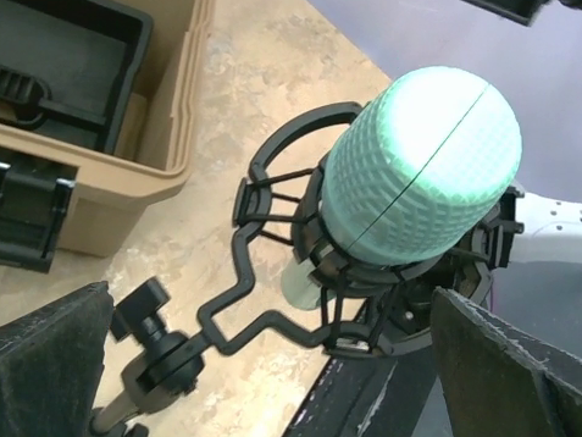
Question: What's the depth to the spot at (200, 420)? Reply in plain English.
Answer: I'd say 46.2 centimetres.

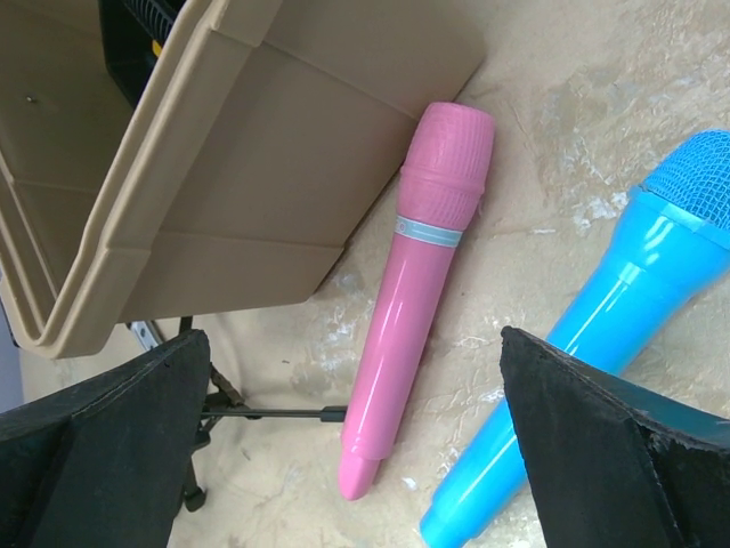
Question: What's the depth to the spot at (422, 158)? Reply in plain English.
Answer: I'd say 25.1 centimetres.

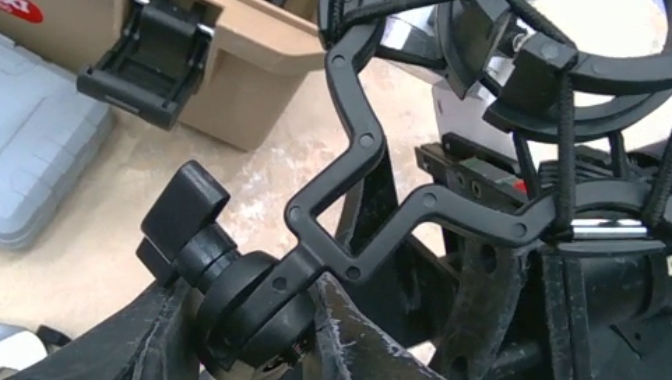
Question: What's the depth to the spot at (284, 13)? Reply in plain English.
Answer: I'd say 30.1 centimetres.

